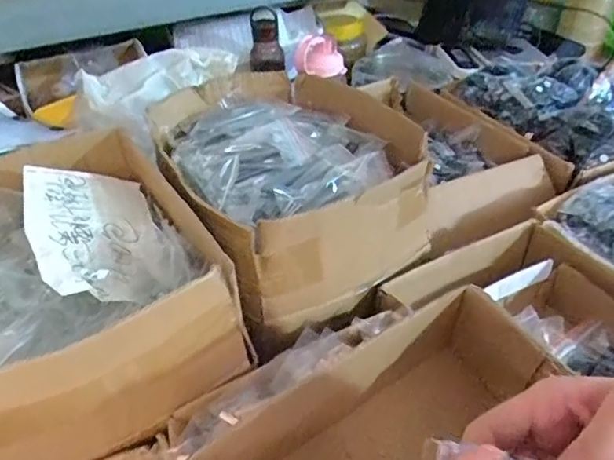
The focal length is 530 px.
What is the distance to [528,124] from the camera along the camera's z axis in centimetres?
82.6

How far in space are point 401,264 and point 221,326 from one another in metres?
0.244

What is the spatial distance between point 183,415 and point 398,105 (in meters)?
0.778

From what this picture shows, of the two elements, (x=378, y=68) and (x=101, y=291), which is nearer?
(x=101, y=291)

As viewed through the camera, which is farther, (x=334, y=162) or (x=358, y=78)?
(x=358, y=78)

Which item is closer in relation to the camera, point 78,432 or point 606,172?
point 78,432

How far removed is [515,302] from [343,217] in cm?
27.6

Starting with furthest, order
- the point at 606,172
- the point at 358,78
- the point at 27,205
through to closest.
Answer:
the point at 358,78
the point at 606,172
the point at 27,205

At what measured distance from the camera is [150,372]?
1.403ft

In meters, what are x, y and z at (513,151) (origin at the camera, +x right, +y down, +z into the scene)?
(0.326, -0.125, 0.840)

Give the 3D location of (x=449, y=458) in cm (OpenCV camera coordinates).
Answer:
(6.0, 9.6, 22.3)

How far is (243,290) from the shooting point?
20.23 inches

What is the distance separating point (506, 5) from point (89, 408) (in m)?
1.261

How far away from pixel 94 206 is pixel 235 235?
0.181m

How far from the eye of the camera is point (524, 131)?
0.826 metres

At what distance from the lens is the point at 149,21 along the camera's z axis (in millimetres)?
1121

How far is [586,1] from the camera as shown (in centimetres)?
149.1

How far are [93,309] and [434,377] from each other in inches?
12.43

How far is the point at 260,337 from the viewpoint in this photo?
0.538 meters

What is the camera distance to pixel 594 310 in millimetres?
591

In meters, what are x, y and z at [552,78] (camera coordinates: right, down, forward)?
(0.407, -0.251, 0.880)

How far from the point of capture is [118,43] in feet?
3.701

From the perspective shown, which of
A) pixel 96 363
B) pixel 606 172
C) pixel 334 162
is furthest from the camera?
pixel 606 172
